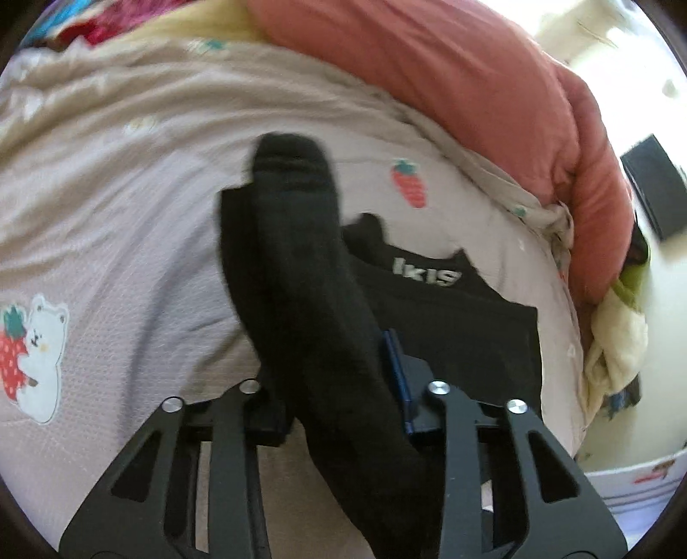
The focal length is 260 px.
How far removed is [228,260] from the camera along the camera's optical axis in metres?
0.088

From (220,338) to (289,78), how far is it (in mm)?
303

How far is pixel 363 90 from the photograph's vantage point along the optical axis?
32.8 centimetres

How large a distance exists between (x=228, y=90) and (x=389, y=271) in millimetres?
236

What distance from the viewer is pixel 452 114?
0.321m

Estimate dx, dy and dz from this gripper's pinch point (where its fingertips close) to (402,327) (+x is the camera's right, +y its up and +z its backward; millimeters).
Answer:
(49, -8, -80)

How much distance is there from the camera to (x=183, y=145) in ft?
0.586

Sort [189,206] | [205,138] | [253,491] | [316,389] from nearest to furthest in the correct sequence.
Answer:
[253,491] → [316,389] → [189,206] → [205,138]

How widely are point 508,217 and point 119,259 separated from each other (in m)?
0.545

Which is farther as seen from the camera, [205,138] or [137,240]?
[205,138]

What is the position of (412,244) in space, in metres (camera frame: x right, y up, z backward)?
(0.072, 0.031, -0.267)

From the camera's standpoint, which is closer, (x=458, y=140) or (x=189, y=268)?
(x=189, y=268)

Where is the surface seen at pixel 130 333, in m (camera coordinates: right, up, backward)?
(-0.129, -0.036, -0.119)

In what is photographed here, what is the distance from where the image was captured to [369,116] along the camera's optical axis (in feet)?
0.979

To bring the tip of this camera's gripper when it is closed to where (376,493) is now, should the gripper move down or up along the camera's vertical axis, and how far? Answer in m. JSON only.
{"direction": "down", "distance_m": 0.038}

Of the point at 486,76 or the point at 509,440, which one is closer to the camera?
the point at 509,440

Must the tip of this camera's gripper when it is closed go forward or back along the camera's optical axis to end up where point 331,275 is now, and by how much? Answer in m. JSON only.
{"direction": "back", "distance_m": 0.037}

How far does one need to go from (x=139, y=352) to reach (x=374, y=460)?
0.141 metres

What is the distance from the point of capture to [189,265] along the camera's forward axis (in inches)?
6.15

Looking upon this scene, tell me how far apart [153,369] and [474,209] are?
0.420 m

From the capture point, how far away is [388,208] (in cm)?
27.0

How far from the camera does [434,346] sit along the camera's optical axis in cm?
21.6

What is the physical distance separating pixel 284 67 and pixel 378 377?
0.370 metres

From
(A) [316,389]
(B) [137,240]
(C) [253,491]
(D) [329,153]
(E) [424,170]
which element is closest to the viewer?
(C) [253,491]

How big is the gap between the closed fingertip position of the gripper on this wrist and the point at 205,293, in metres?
0.096

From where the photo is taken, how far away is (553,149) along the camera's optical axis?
0.337 metres

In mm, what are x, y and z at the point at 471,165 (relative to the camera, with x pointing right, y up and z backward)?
(205, 174, -363)
